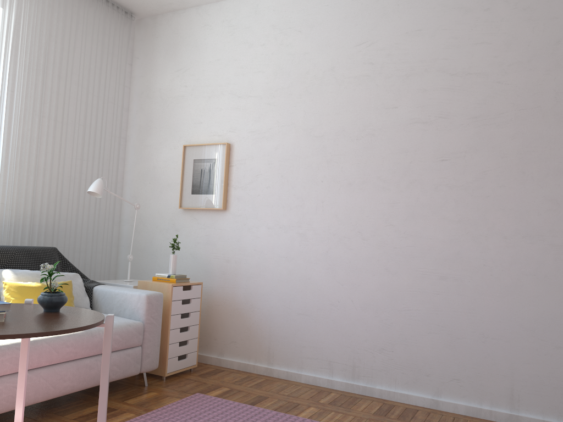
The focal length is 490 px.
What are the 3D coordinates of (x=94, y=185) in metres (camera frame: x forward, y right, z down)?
(3.41, -1.31, -0.23)

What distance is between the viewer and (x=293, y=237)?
11.6 feet

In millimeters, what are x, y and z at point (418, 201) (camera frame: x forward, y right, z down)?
(3136, 882, -117)

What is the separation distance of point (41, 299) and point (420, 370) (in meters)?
2.30

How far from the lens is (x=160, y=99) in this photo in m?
4.20

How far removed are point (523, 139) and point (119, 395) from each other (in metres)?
2.83

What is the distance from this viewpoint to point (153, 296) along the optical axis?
3066mm

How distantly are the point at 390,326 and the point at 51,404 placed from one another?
205 cm

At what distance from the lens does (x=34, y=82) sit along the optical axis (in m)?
3.45

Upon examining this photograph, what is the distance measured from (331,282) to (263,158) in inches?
42.0

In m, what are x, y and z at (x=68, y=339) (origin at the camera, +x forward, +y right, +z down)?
(2.51, -1.10, 0.62)

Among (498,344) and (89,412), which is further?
(498,344)

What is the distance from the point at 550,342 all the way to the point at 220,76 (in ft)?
9.74

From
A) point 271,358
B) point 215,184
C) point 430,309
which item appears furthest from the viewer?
point 215,184

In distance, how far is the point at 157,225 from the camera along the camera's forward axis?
411 centimetres

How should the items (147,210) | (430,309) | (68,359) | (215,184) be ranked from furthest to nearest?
(147,210)
(215,184)
(430,309)
(68,359)

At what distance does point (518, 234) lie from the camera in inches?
113

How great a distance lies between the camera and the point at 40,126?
11.5ft

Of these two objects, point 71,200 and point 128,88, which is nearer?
point 71,200

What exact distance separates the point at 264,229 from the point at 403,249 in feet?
3.44

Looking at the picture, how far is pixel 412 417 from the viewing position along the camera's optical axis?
9.20 ft

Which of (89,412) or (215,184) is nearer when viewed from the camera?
(89,412)

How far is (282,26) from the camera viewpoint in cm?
370
